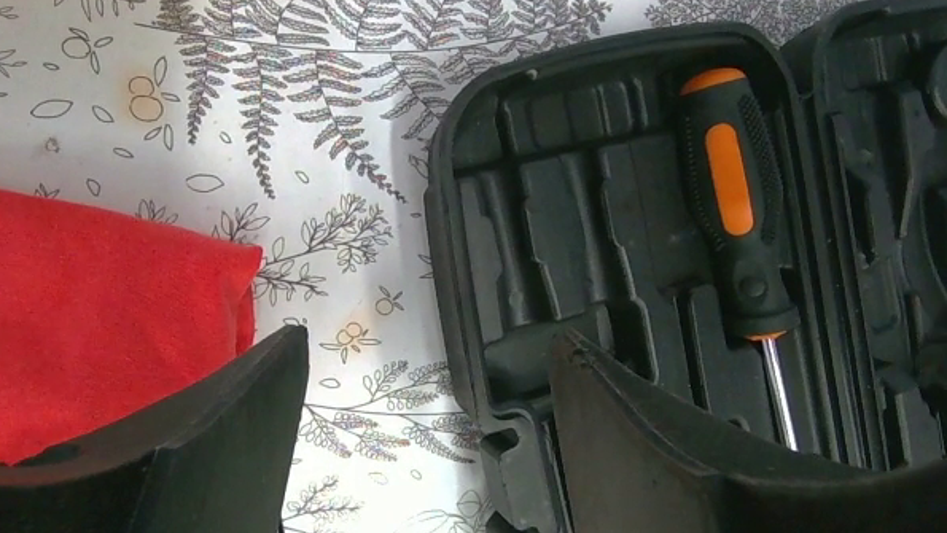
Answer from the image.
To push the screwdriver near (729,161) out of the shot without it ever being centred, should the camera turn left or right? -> left
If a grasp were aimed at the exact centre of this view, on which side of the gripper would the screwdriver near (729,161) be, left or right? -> right
